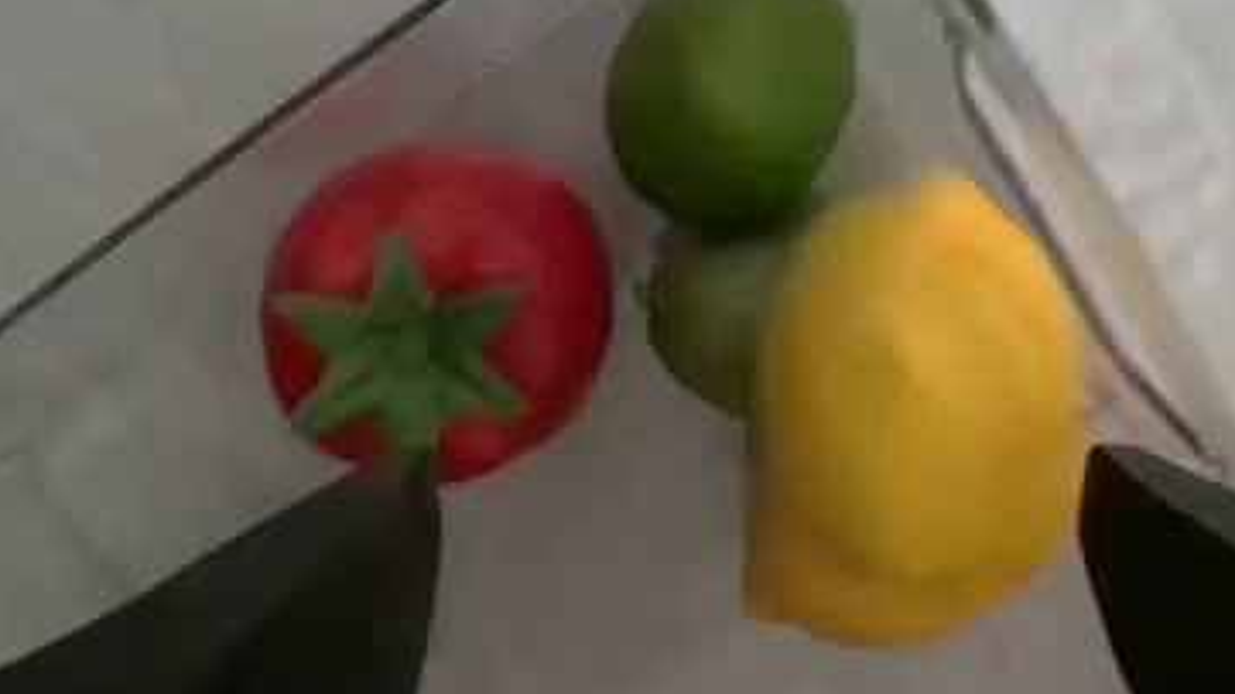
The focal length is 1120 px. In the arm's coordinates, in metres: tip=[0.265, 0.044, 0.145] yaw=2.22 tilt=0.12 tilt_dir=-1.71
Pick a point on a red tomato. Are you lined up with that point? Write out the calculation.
Red tomato: at (436, 305)
Going straight down, the gripper lands at: (768, 285)
Error right in the image ≈ -0.057 m
Error up in the image ≈ -0.002 m
Image right, in the arm's axes = (cos(yaw), sin(yaw)) = (cos(2.22), sin(2.22)) = (-0.605, 0.797)
Image up, in the arm's axes = (-sin(yaw), cos(yaw)) = (-0.797, -0.605)
Move = error right * image right + error up * image up = -0.057 * (-0.605, 0.797) + (-0.002) * (-0.797, -0.605) = (0.036, -0.044) m
Target = tip + move = (0.265, 0.044) + (0.036, -0.044) = (0.301, 0.000) m
Length of the move = sqrt(0.036^2 + (-0.044)^2) = 0.057 m
Lined up (within 0.02 m)? 0.057 >= 0.02, so no
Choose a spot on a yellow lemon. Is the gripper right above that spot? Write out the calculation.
Yellow lemon: at (911, 405)
Going straight down, the gripper lands at: (768, 285)
Error right in the image ≈ 0.023 m
Error up in the image ≈ -0.015 m
Image right, in the arm's axes = (cos(yaw), sin(yaw)) = (cos(2.22), sin(2.22)) = (-0.605, 0.797)
Image up, in the arm's axes = (-sin(yaw), cos(yaw)) = (-0.797, -0.605)
Move = error right * image right + error up * image up = 0.023 * (-0.605, 0.797) + (-0.015) * (-0.797, -0.605) = (-0.002, 0.027) m
Target = tip + move = (0.265, 0.044) + (-0.002, 0.027) = (0.263, 0.071) m
Length of the move = sqrt((-0.002)^2 + 0.027^2) = 0.027 m
Lined up (within 0.02 m)? 0.027 >= 0.02, so no
